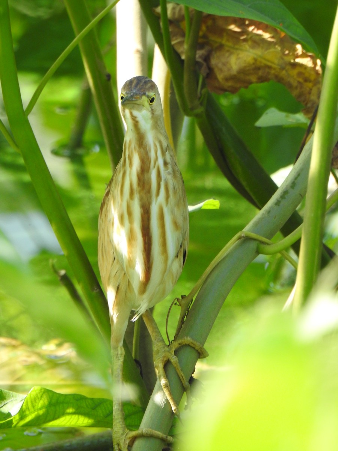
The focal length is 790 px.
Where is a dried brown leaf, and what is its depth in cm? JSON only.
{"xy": [249, 56], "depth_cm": 54.3}
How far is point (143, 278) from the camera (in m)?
0.45
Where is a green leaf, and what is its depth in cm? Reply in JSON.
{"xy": [281, 119], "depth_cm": 57.0}
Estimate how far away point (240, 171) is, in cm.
55.8
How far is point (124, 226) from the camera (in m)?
0.45
